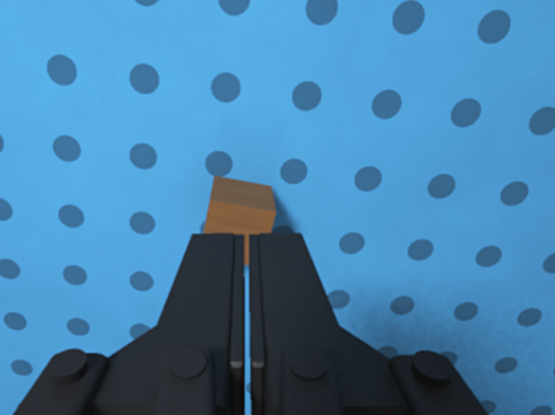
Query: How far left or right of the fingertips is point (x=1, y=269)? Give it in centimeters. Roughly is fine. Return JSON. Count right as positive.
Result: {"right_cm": -16}
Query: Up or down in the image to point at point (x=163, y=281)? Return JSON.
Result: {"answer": "down"}
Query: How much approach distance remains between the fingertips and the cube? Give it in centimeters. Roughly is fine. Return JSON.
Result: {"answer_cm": 12}
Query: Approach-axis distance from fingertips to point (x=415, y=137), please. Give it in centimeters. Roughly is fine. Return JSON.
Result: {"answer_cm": 15}
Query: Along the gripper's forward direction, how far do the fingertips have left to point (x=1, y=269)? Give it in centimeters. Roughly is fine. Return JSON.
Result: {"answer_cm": 15}
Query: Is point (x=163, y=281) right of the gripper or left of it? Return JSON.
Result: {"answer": "left"}
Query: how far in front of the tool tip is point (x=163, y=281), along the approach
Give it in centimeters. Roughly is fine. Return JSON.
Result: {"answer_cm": 15}
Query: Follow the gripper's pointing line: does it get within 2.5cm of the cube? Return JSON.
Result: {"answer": false}
